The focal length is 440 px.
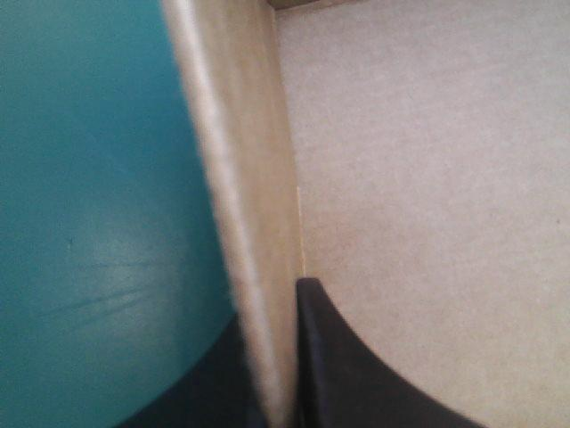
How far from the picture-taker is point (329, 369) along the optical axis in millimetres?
74

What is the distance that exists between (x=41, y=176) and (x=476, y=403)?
0.540 feet

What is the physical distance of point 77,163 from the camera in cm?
15.4

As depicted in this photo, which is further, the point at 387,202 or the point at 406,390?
the point at 387,202

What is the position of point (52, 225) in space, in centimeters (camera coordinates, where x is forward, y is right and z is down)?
(15.8, -8.2, 1.2)

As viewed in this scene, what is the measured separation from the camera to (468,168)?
0.136 metres

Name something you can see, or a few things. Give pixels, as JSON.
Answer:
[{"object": "upright wall", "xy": [241, 205]}]

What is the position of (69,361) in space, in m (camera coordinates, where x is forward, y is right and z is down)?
(0.167, -0.080, 0.064)

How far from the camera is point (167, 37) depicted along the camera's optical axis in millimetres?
144

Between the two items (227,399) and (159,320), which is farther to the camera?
(159,320)

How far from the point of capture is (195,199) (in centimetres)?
15.2

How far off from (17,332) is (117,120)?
3.53 inches

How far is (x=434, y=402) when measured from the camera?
64mm

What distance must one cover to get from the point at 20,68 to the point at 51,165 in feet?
0.110

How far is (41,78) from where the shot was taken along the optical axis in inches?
5.89

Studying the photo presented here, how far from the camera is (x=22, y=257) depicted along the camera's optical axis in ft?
0.530

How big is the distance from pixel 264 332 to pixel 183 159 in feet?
0.267

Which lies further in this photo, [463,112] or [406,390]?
[463,112]
